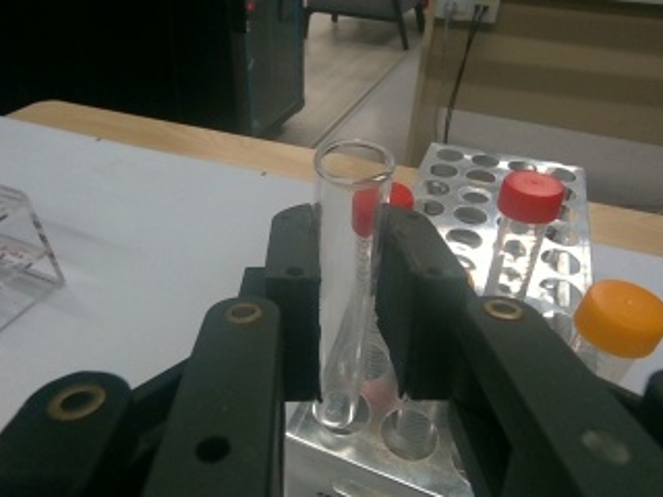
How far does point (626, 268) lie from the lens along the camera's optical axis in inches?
13.39

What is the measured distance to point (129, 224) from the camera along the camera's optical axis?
1.171 ft

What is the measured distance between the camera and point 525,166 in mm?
303

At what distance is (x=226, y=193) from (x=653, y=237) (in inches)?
14.91

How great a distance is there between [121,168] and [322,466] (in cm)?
37.0

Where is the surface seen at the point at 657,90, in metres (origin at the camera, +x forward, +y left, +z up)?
(1.244, -0.881, 0.429)

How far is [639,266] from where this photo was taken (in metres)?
0.342

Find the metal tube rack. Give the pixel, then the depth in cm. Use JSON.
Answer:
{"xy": [454, 172], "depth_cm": 29.4}

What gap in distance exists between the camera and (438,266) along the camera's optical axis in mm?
80

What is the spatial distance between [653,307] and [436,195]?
0.516 feet

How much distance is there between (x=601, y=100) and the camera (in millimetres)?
1306

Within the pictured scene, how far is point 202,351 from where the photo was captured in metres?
0.062

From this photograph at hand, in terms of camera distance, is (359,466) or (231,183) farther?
(231,183)

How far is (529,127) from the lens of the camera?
86.10 inches

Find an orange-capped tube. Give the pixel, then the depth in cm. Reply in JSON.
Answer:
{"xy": [620, 317], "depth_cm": 12.2}

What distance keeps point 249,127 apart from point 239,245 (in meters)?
1.397

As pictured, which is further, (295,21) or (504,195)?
(295,21)

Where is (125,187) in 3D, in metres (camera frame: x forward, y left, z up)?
(0.400, 0.187, 0.056)

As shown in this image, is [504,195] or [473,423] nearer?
[473,423]
